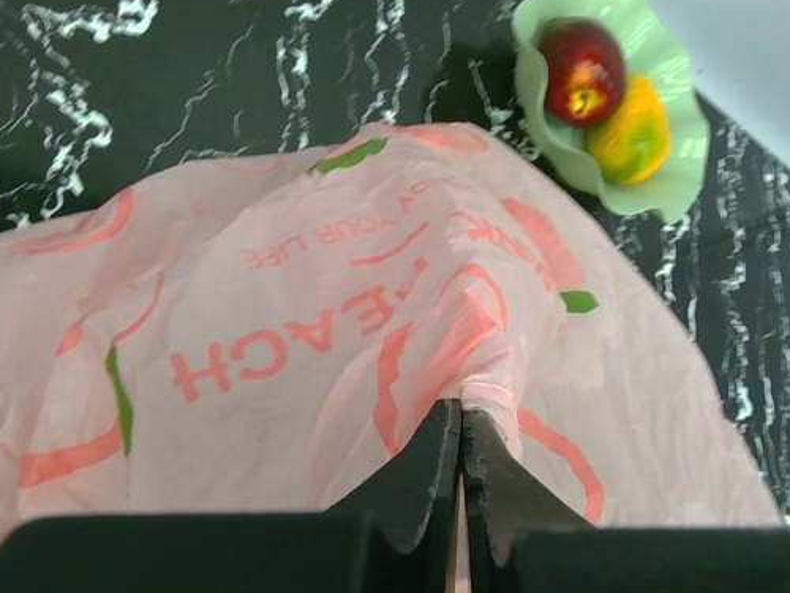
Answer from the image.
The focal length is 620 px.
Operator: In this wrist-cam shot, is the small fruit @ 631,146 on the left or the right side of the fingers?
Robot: Horizontally, the small fruit @ 631,146 is offset from the gripper to the right.
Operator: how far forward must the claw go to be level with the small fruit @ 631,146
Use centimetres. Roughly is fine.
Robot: The small fruit @ 631,146 lies ahead of the gripper tips, along the gripper axis, by 36 cm.
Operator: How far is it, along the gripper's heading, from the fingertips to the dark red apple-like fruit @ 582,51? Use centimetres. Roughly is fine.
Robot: Only counting the approach direction, the dark red apple-like fruit @ 582,51 is forward of the fingertip plane by 37 cm.
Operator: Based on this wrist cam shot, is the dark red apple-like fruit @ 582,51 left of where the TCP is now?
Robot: No
